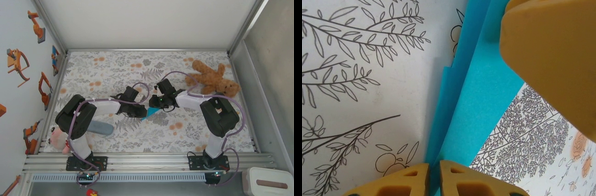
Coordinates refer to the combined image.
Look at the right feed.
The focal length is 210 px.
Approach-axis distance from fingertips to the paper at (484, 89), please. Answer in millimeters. 7 mm.
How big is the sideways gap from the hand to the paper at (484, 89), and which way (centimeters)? 2.0 cm to the right.
